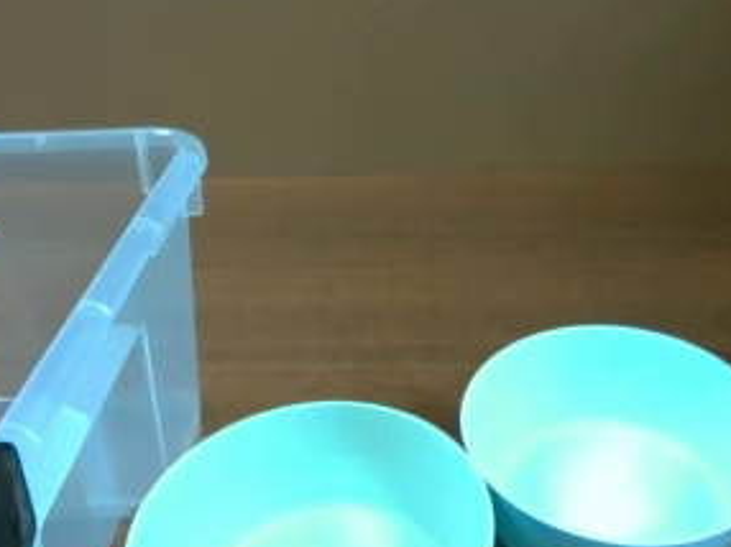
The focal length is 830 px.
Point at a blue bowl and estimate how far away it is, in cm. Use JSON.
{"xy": [310, 540], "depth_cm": 31.7}
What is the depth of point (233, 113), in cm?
61.5
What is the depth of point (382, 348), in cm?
43.5
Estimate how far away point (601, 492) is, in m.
0.341
